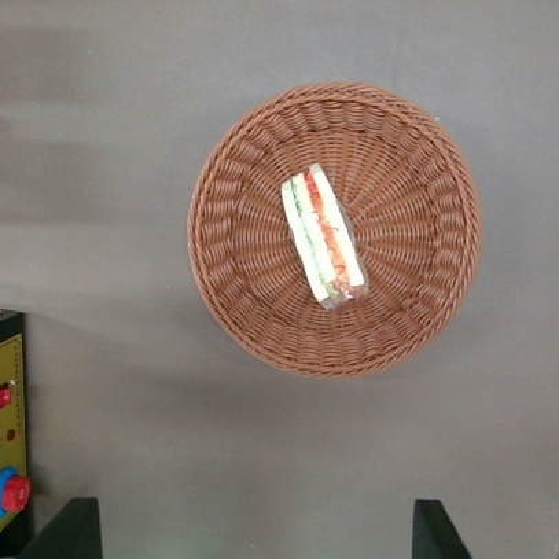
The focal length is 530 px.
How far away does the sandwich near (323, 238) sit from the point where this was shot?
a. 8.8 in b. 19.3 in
b.
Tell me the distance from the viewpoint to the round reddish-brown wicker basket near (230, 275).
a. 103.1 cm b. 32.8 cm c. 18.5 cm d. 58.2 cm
d.
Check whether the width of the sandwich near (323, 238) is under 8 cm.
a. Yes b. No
a.
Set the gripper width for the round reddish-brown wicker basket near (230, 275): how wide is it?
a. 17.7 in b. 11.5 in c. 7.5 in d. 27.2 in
b.
